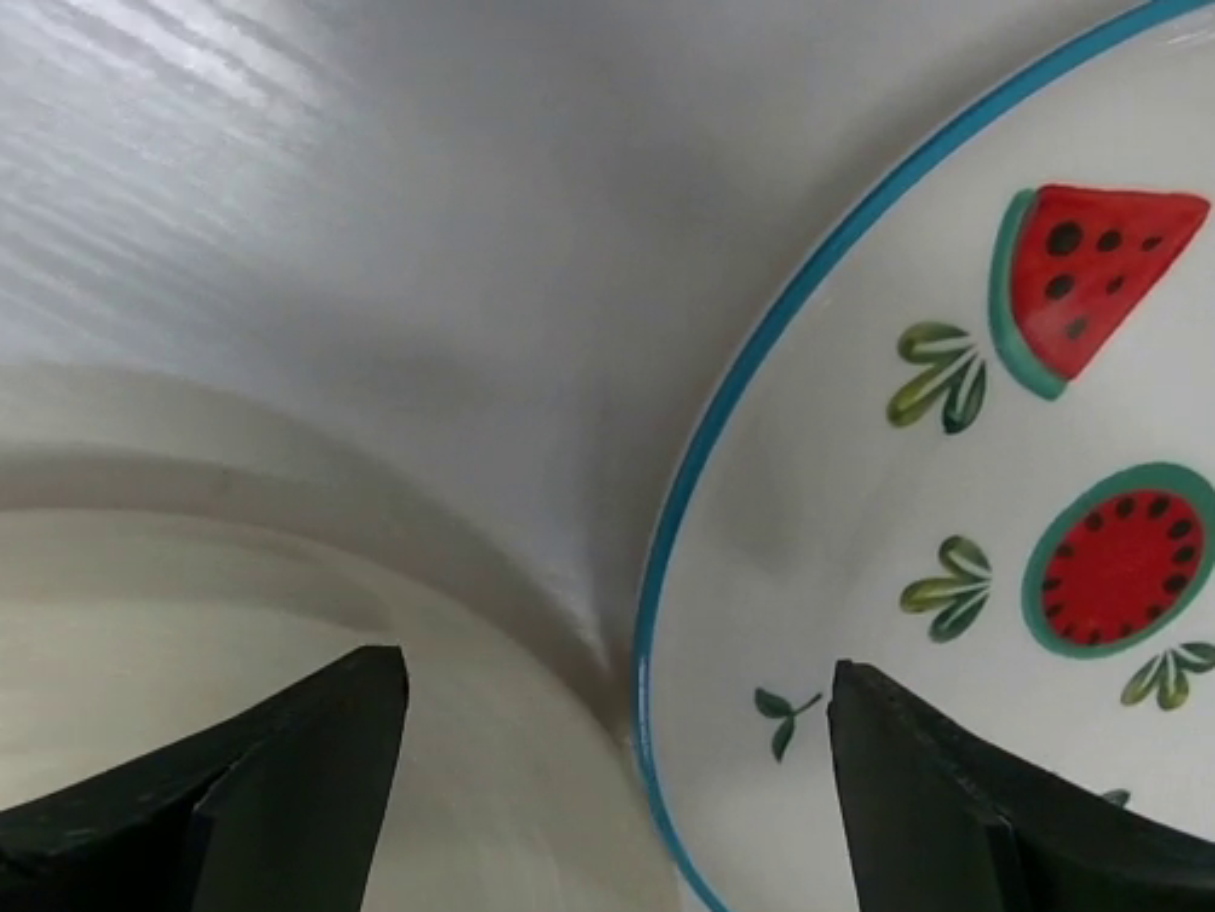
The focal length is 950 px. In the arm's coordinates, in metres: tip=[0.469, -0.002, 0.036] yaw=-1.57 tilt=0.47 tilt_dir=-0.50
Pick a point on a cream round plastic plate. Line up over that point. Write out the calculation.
Cream round plastic plate: at (1061, 451)
Going straight down, the gripper lands at: (587, 616)
Gap right in the picture ≈ 0.086 m
Gap up in the picture ≈ 0.025 m
Picture right, in the arm's axes = (cos(yaw), sin(yaw)) = (cos(-1.57), sin(-1.57)) = (0.001, -1.000)
Picture up, in the arm's axes = (-sin(yaw), cos(yaw)) = (1.000, 0.001)
Move = gap right × picture right + gap up × picture up = 0.086 × (0.001, -1.000) + 0.025 × (1.000, 0.001) = (0.025, -0.086) m
New position = tip + move = (0.469, -0.002) + (0.025, -0.086) = (0.494, -0.088) m
Length of the move = √(0.025² + (-0.086)²) = 0.090 m
Lined up to begin with (within 0.02 m)? 0.090 ≥ 0.02, so no
